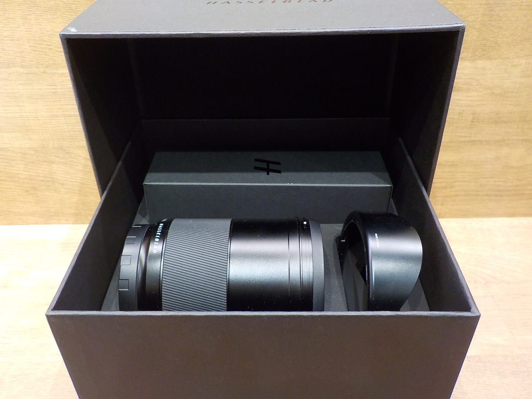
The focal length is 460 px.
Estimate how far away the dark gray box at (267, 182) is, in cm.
41.5
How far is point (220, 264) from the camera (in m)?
0.26
